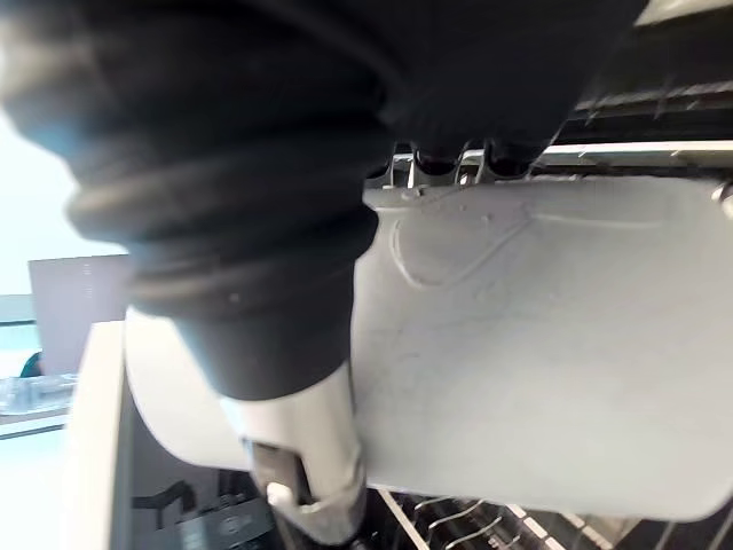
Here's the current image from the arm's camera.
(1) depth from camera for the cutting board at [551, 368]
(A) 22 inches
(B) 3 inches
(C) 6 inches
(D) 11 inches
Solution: (B)
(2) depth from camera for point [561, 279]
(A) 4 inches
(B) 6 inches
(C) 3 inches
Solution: (C)
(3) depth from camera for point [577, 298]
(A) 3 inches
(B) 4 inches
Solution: (A)
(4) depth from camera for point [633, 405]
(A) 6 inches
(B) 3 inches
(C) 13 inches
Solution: (B)
